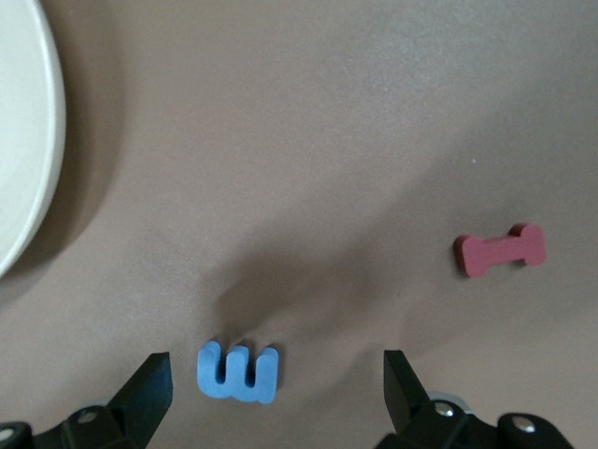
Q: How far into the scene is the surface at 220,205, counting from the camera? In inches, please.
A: Approx. 6.4in.
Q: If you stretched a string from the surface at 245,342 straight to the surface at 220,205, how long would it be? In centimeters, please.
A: Approx. 6.5cm.
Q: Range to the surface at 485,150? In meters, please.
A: Approx. 0.149m.
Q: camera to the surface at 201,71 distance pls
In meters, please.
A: Approx. 0.155m.
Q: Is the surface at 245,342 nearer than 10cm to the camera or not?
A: Nope.
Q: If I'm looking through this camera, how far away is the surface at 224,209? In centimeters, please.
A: Approx. 16.2cm.
